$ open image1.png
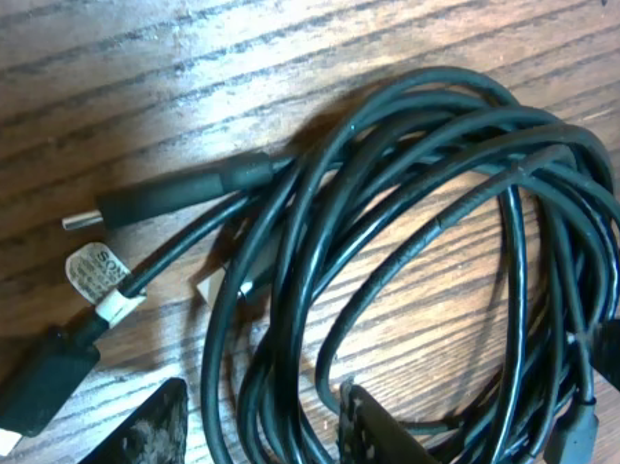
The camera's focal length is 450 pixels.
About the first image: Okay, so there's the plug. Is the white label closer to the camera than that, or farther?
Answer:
closer
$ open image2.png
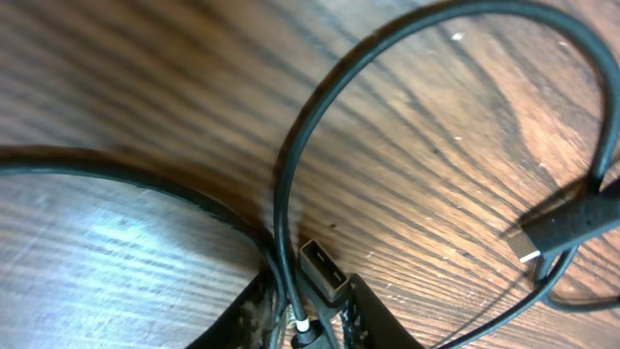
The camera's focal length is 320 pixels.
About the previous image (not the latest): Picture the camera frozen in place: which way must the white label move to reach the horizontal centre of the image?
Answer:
right
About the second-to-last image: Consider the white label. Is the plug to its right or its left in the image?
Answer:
right
